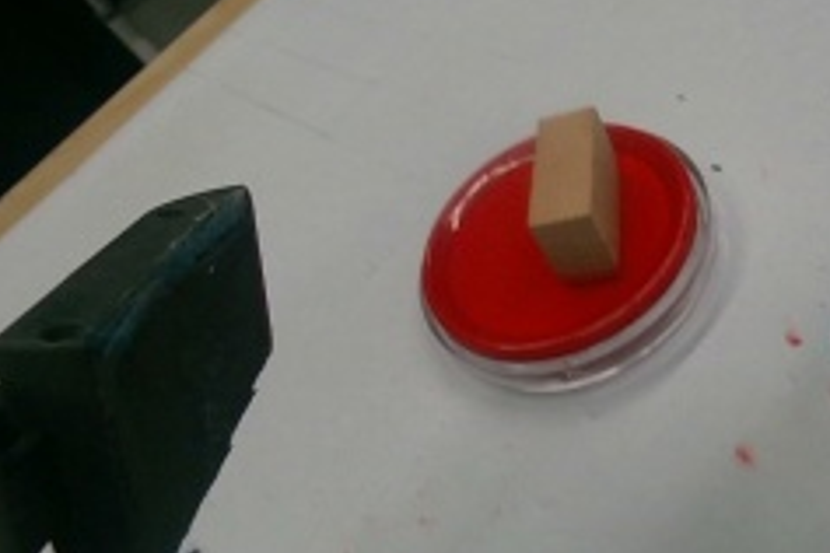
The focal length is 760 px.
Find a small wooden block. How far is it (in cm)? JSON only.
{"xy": [572, 190], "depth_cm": 17.1}
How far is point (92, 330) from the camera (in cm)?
6.8
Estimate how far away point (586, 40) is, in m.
0.267
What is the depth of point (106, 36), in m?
1.526
